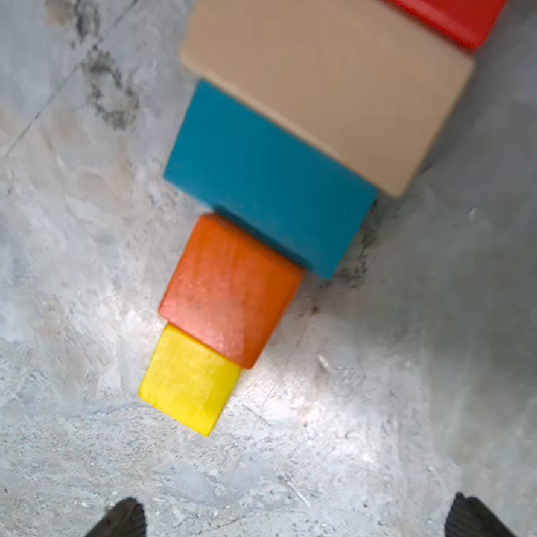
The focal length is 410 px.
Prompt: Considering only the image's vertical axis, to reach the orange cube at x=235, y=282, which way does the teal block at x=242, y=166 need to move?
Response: down

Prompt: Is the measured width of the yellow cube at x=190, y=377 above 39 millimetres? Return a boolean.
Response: false

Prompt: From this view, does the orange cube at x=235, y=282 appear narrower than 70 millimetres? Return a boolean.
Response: true

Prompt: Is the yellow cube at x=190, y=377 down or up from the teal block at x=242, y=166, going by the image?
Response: down

